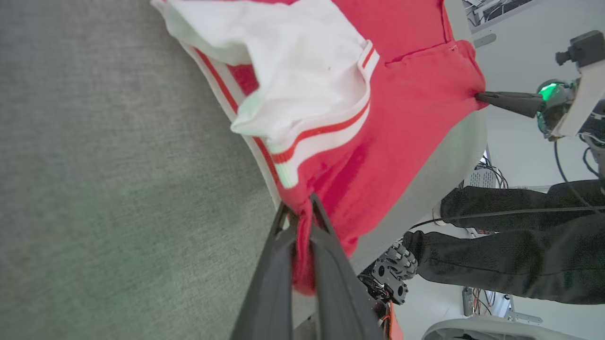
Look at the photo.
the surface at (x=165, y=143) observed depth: 12 centimetres
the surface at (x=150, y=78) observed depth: 12 centimetres
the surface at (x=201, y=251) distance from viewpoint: 13 centimetres
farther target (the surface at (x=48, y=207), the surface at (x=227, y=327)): the surface at (x=227, y=327)
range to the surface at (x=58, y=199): 10 centimetres
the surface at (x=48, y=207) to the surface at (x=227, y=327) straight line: 12 centimetres
